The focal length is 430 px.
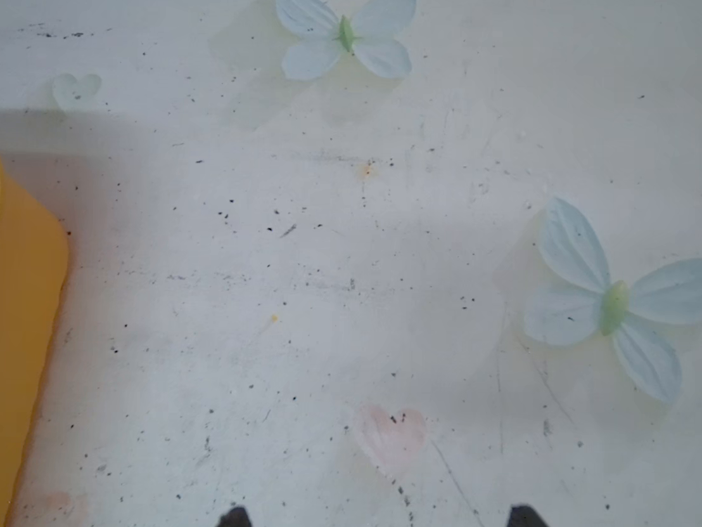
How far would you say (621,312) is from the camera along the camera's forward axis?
22.3 centimetres

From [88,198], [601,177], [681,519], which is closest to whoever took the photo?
[681,519]

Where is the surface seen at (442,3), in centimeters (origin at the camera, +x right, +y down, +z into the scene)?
(6.6, -17.1, 30.3)

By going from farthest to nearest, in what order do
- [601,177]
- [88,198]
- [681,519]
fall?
[88,198] > [601,177] > [681,519]

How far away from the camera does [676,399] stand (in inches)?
8.09

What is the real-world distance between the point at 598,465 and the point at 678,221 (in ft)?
0.462

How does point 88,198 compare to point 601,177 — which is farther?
point 88,198

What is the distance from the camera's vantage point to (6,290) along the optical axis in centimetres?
20.3

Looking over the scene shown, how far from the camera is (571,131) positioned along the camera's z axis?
26.1 cm

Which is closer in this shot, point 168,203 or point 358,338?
point 358,338

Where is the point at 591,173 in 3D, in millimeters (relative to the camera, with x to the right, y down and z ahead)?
(147, -51, 251)

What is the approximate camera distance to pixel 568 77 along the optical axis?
0.275 metres

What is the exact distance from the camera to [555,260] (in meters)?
0.235

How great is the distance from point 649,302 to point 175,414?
26.0 centimetres

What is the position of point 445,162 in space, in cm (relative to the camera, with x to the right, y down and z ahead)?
(5.9, -5.8, 26.2)

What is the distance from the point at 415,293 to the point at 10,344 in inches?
7.64

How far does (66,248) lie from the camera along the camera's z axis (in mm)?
251

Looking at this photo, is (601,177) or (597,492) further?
(601,177)

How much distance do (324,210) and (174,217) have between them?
8.9 cm

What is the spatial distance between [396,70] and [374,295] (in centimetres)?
14.7

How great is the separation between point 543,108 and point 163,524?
30.5 cm

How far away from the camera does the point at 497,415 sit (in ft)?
0.694

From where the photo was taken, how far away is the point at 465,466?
8.08 inches
